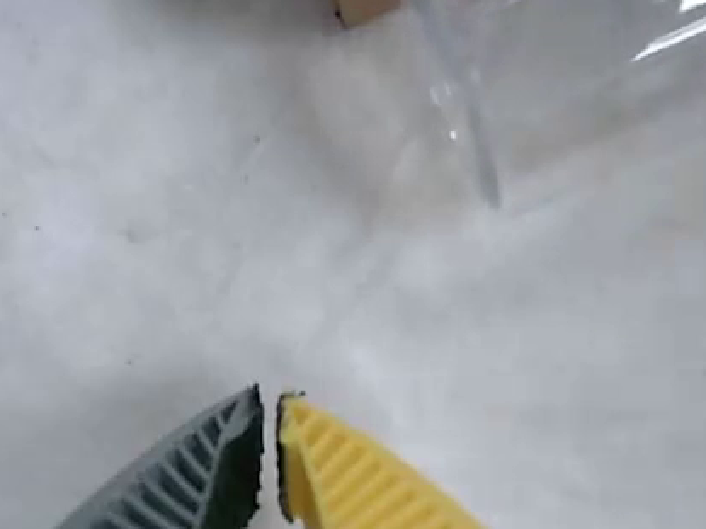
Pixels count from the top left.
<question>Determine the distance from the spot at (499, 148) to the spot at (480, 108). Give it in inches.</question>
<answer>Roughly 0.3 inches.</answer>
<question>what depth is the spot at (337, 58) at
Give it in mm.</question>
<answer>It's about 147 millimetres away.</answer>
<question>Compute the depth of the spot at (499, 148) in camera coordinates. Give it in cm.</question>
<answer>I'd say 14.3 centimetres.</answer>
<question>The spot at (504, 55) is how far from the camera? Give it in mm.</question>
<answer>I'd estimate 144 millimetres.</answer>
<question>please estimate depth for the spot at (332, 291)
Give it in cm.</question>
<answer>14.5 centimetres.</answer>
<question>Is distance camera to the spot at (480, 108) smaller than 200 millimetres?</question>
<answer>yes</answer>
